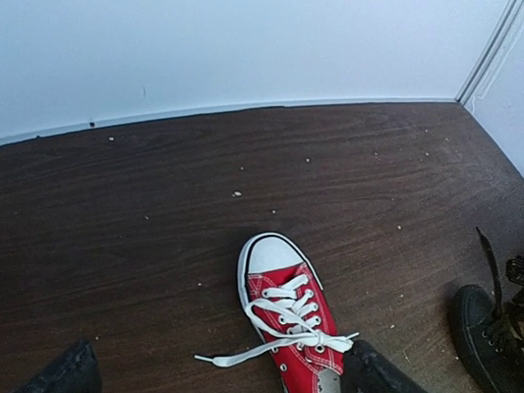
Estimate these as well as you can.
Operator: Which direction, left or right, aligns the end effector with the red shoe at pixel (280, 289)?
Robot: From what I can see, right.
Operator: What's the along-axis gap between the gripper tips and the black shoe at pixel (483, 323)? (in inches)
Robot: Around 6.1 in forward.
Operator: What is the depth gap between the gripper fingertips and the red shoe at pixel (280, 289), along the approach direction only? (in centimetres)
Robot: Estimated 19.2 cm.
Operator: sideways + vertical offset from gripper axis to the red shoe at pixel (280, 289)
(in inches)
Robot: The alignment correction needed for the red shoe at pixel (280, 289) in gripper coordinates is 2.4 in to the right and 5.4 in down.
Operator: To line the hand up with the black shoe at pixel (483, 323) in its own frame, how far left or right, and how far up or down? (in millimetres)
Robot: Go 344 mm to the right and 200 mm down.
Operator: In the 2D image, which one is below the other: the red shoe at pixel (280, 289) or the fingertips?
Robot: The fingertips appear below the red shoe at pixel (280, 289) in the 2D image.
